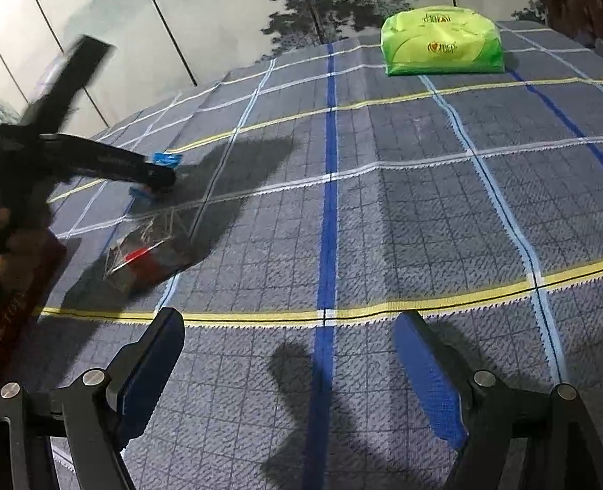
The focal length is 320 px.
Give the depth of the spot at <228, 215> relative to the camera. Answer in centimeters.

22.5

The spot at <357, 340> is how far from the camera in centimeters?

13.5

Could you check which is nearer to the camera, the spot at <364, 318> or the spot at <92, 263>?

spot at <364, 318>

Quick one: the spot at <387, 369> or the spot at <347, 235>, which is farther out from the camera?

spot at <347, 235>

